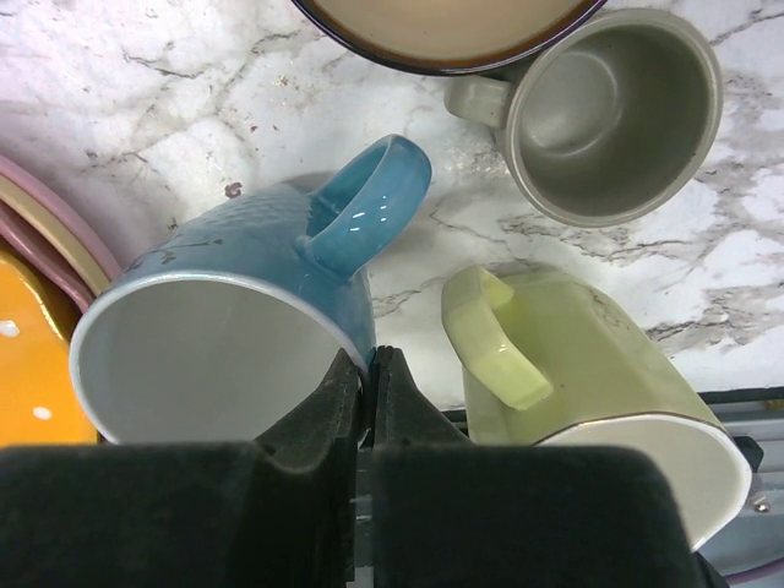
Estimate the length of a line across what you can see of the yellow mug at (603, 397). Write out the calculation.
Real span ≈ 10.3 cm
Endpoints: (443, 320), (749, 467)
Span in the image = √((749 − 443)² + (467 − 320)²) = 339 px
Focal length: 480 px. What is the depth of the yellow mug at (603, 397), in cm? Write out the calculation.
Depth = focal length × real span / span in the image = 480 × 10.3 / 339 = 14.6 cm
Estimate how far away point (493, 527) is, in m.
0.03
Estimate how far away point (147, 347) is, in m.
0.15
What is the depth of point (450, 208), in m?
0.22
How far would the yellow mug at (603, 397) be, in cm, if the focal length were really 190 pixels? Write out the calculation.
Depth = focal length × real span / span in the image = 190 × 10.3 / 339 = 5.8 cm
